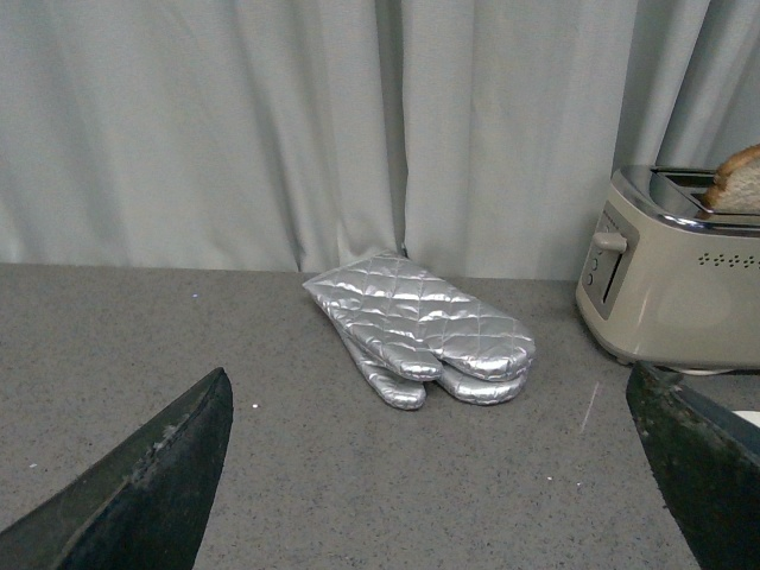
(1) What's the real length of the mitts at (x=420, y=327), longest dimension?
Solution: approximately 28.1 cm
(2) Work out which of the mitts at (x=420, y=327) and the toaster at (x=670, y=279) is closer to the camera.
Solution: the toaster
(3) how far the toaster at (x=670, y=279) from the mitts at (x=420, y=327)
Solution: approximately 25.5 cm
